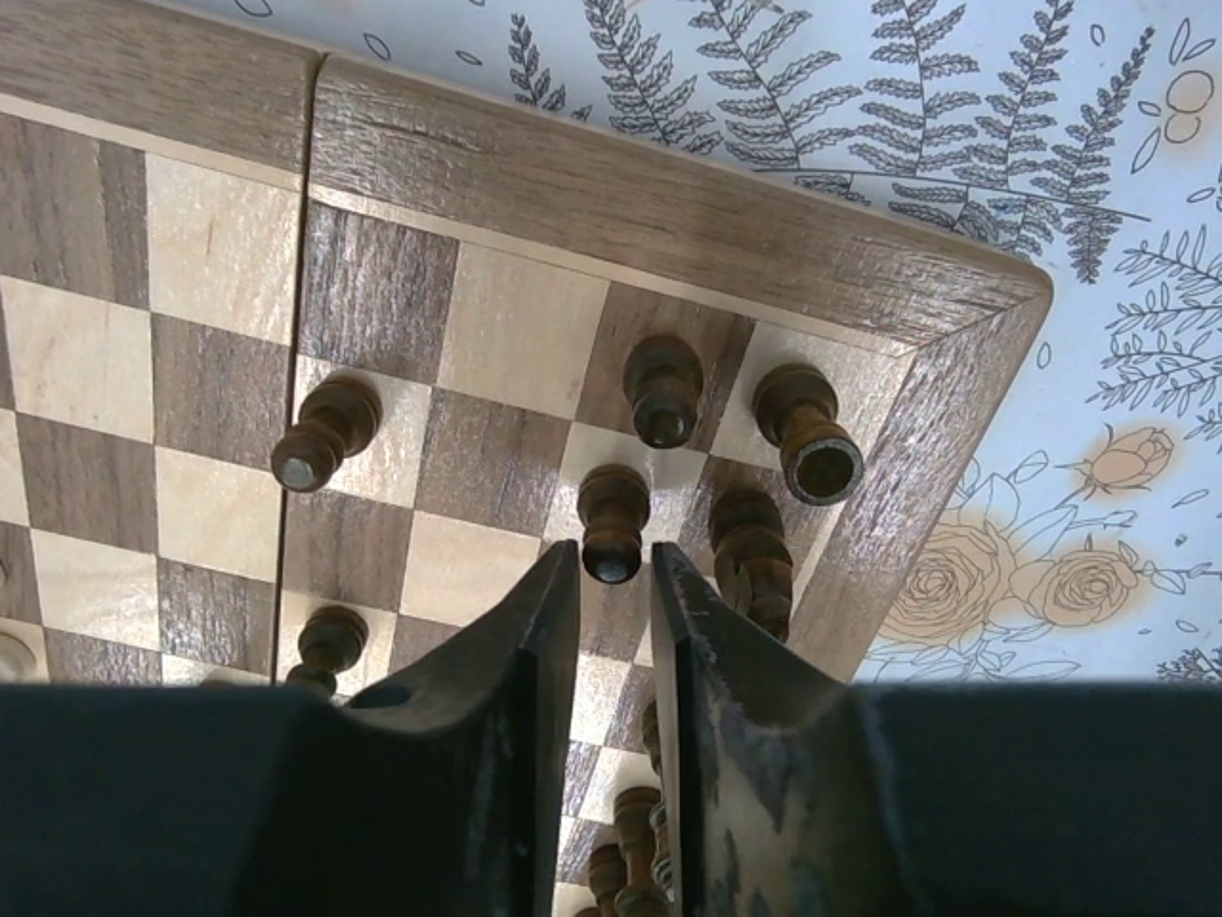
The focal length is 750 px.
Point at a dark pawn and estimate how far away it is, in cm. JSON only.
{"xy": [611, 512], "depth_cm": 15.5}
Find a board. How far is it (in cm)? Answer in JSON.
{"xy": [631, 191], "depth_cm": 13.6}
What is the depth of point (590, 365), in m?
0.152
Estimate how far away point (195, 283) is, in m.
0.145
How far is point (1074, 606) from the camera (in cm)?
20.7
